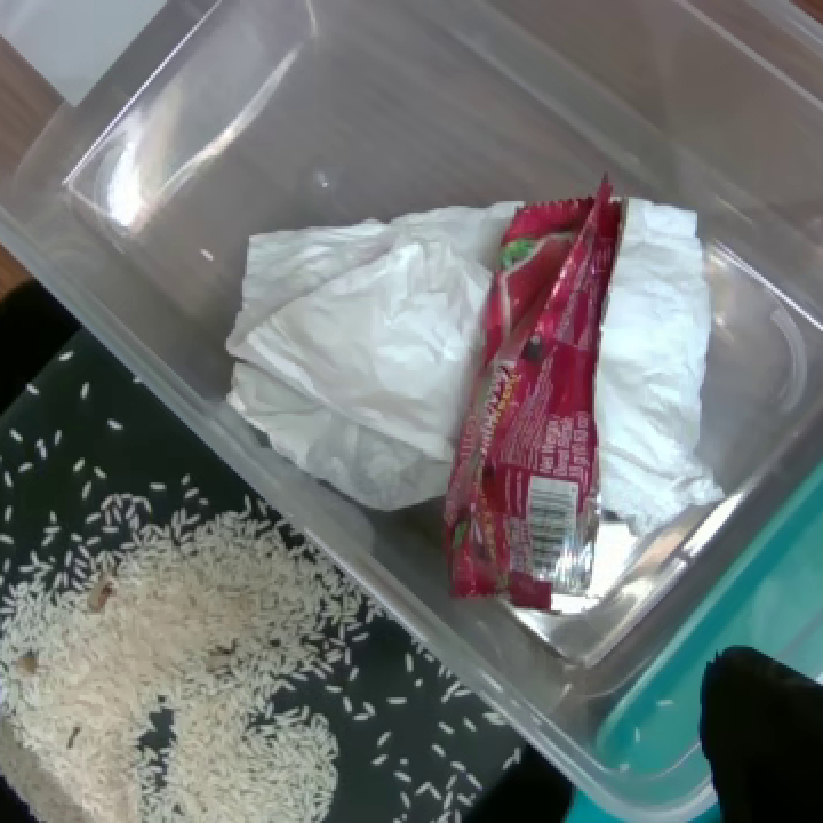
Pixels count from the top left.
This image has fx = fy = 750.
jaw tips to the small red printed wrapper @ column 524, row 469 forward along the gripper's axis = 13.7 centimeters
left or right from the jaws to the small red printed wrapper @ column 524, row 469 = Right
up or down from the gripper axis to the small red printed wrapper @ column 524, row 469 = Down
